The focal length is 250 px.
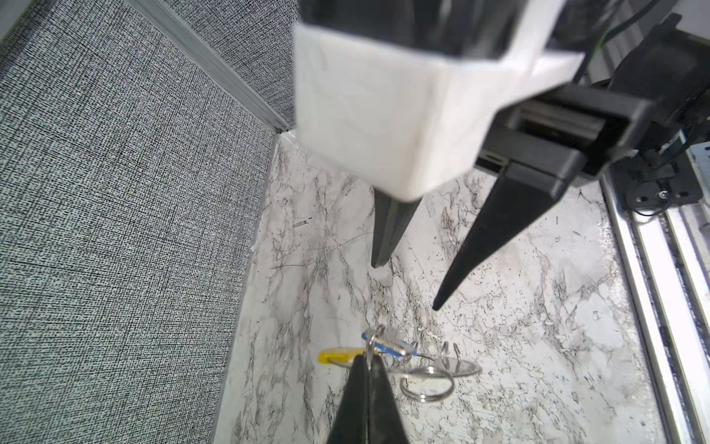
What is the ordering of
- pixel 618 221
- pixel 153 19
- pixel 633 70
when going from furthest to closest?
pixel 153 19, pixel 618 221, pixel 633 70

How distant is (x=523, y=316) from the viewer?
34.6cm

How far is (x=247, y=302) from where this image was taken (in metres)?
0.601

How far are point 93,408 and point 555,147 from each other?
2.235ft

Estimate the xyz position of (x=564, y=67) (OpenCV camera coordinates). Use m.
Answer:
(0.066, -0.050, 0.083)

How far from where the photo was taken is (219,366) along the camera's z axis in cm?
58.4

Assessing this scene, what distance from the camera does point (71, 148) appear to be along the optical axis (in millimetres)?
412

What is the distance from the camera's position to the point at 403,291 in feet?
1.422

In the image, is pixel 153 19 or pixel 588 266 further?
pixel 153 19

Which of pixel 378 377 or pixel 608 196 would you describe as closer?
pixel 378 377

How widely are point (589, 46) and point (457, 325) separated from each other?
356 mm

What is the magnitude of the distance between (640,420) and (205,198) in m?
0.810

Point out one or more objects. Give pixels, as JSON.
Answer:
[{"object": "loose split ring", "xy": [426, 384]}]

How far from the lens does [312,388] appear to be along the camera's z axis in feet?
1.490

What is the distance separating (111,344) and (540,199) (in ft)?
2.130

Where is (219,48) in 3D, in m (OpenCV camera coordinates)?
(-0.357, -0.410, 0.603)

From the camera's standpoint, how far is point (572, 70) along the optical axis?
0.091 meters

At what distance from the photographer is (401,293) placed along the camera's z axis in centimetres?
43.4
